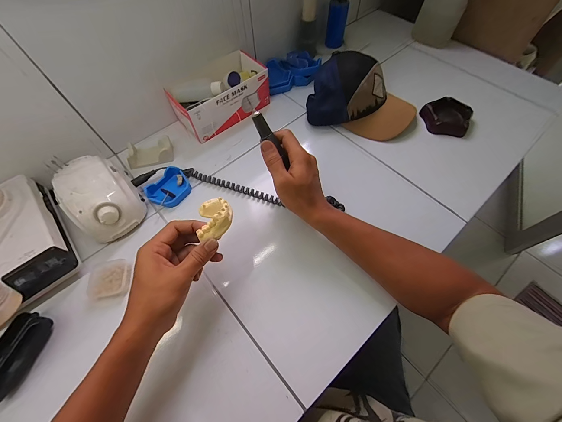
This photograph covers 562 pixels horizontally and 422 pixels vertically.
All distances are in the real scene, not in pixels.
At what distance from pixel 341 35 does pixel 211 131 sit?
492mm

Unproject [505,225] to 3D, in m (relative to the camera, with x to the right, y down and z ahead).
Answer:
(1.154, 0.074, 1.278)

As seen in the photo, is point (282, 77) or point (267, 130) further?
point (282, 77)

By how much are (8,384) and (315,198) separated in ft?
1.631

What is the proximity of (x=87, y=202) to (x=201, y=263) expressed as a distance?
245 mm

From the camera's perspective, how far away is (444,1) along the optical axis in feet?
2.195

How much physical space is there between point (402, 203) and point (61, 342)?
2.151ft

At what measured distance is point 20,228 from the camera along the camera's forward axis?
39.1 centimetres

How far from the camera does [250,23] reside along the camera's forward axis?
22.18 inches

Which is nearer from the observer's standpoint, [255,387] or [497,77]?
[255,387]

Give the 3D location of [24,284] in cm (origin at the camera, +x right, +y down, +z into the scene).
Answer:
(-37.3, 10.6, 36.3)

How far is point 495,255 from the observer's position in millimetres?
1349

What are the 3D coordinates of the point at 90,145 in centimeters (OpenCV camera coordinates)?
(-37.8, -13.0, 49.4)

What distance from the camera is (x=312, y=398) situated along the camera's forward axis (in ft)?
1.084

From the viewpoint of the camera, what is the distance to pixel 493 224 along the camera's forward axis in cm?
130.8

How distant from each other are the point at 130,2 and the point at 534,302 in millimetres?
1858

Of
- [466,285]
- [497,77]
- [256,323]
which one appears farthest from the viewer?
[497,77]

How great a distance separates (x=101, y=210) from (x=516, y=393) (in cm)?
55.5

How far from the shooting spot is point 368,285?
400mm

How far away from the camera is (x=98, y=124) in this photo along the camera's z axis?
50.0cm

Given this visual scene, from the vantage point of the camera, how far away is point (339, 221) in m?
0.358

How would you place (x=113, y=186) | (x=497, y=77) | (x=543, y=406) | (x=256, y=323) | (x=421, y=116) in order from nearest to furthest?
(x=543, y=406) → (x=256, y=323) → (x=113, y=186) → (x=421, y=116) → (x=497, y=77)

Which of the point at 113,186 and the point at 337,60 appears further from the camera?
the point at 337,60
